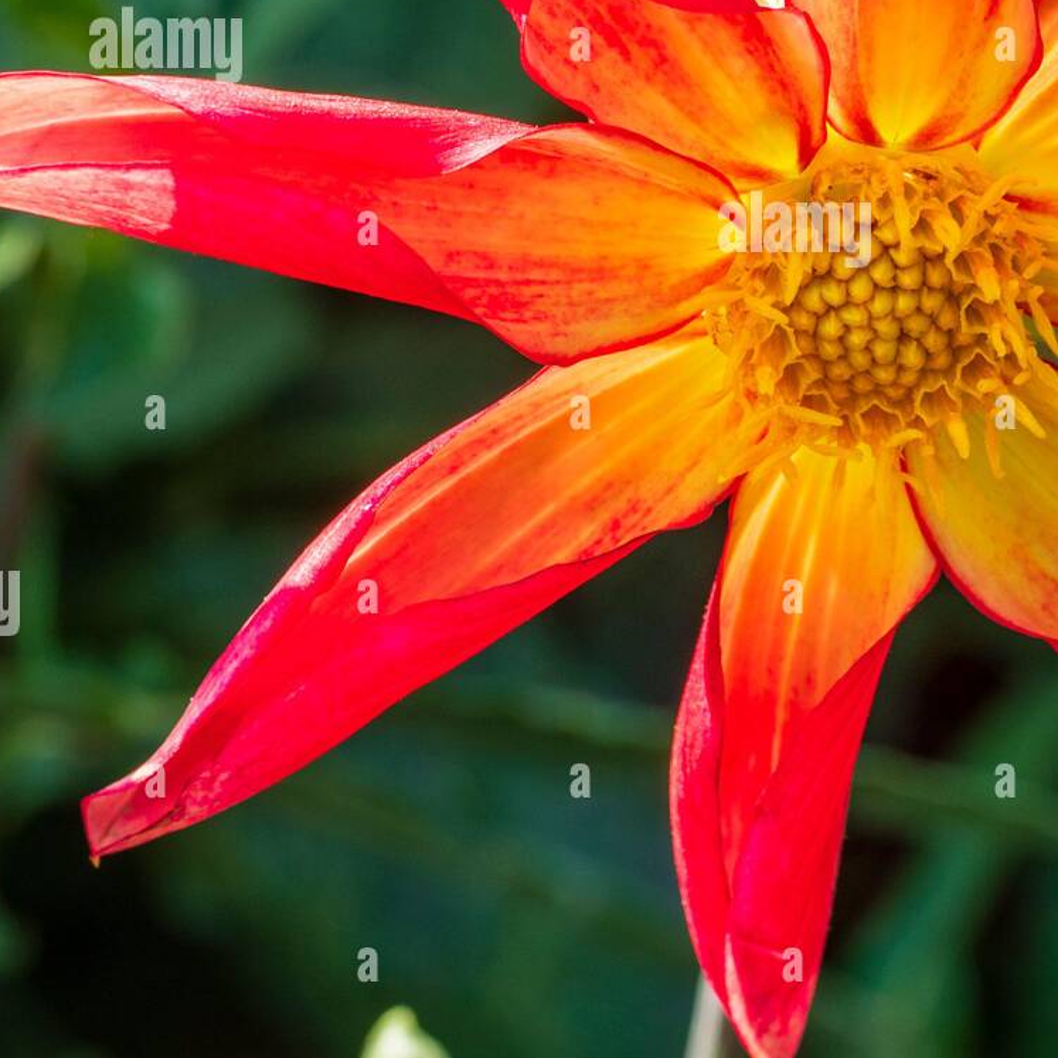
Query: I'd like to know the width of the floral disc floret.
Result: 20 mm
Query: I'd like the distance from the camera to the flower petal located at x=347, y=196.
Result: 221 mm
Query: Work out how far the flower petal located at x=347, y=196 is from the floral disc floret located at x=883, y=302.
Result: 43 mm
